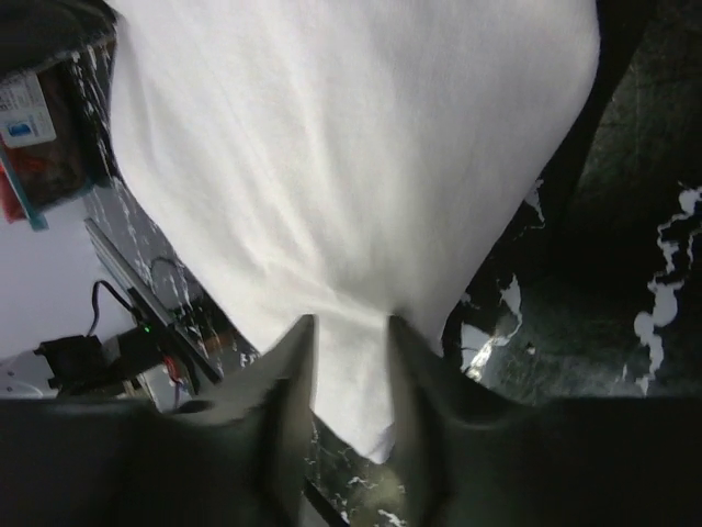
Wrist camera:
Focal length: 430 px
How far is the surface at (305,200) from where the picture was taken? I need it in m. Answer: 0.150 m, roughly.
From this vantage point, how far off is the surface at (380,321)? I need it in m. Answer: It's about 0.150 m away.
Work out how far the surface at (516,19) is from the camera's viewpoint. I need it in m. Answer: 0.090 m or so.
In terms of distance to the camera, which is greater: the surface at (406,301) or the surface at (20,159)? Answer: The surface at (20,159) is more distant.
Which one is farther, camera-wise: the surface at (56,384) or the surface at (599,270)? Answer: I'd go with the surface at (56,384).
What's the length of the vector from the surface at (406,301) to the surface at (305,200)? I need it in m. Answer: approx 0.049 m
